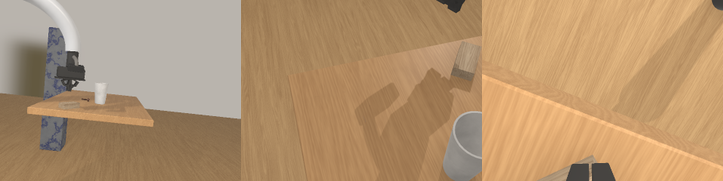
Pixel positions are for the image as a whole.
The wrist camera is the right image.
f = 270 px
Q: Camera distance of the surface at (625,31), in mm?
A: 934 mm
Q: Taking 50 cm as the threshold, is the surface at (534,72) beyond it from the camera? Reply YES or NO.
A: YES
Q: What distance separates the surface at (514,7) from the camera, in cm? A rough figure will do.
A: 88 cm
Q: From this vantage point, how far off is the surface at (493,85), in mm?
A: 175 mm
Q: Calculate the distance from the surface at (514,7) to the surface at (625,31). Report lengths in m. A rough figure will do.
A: 0.38 m
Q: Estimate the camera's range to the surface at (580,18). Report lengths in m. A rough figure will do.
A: 0.91 m
